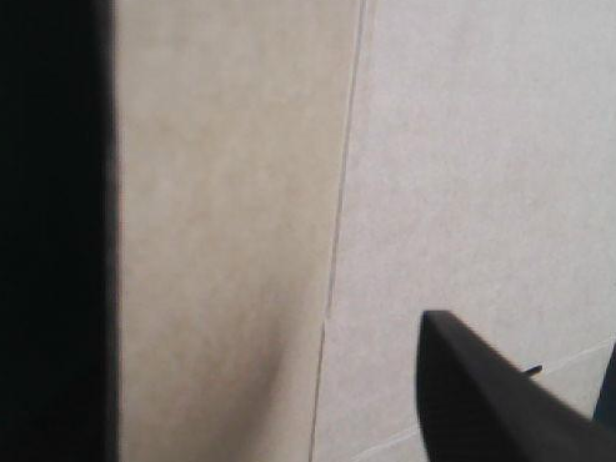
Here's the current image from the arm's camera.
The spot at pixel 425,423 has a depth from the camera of 11.7 cm.
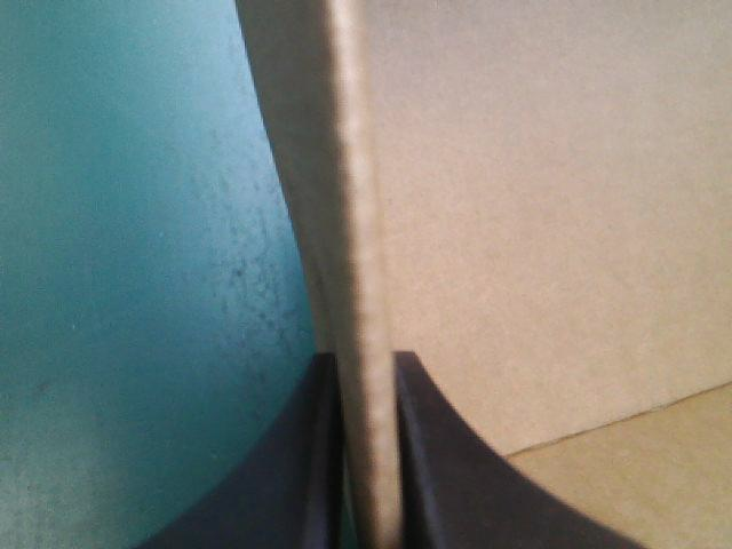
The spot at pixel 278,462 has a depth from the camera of 7.8 cm.
